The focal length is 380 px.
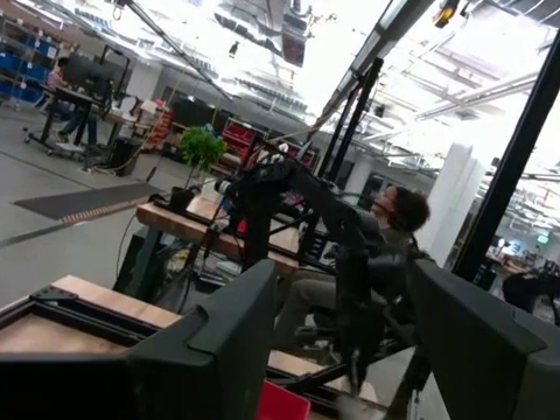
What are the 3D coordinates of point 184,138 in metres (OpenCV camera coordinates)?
(-0.464, -0.354, 1.920)

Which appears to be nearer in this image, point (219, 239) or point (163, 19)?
point (219, 239)

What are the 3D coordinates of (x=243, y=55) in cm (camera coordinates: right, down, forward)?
(-52.4, -226.4, 561.6)

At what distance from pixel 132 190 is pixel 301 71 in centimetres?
297.1

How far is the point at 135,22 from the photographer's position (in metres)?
5.81

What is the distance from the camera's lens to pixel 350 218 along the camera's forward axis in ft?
2.14

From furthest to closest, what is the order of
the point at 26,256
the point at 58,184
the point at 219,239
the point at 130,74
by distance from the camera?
the point at 130,74 → the point at 58,184 → the point at 26,256 → the point at 219,239

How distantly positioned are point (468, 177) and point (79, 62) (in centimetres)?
574.1

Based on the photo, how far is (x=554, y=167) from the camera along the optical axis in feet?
15.10

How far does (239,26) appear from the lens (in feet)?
18.24

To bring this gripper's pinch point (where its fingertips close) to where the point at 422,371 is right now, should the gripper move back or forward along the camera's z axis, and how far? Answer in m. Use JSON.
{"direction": "forward", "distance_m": 0.616}

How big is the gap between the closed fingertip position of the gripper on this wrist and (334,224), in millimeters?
568

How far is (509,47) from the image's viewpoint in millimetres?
3376

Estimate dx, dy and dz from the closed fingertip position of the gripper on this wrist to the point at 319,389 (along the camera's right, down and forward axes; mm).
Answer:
(61, 349, 661)

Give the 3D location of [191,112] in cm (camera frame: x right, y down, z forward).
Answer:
(-132.4, -148.3, 591.5)

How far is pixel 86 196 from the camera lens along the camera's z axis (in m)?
4.67

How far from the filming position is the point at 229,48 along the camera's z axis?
18.414 ft

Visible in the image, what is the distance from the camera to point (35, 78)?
18.847 feet

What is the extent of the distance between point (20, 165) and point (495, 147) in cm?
592.4

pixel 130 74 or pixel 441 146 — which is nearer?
pixel 441 146

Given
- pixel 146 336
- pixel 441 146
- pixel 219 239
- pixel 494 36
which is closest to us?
pixel 146 336

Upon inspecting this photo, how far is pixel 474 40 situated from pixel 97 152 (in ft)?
17.25

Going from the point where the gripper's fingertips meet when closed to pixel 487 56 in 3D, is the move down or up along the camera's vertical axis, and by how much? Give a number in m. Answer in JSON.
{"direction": "up", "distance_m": 1.597}

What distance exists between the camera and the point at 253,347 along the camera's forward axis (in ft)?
0.25

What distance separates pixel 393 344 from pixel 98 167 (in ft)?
20.08

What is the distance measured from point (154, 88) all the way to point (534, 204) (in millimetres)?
5709

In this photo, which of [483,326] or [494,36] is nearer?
[483,326]
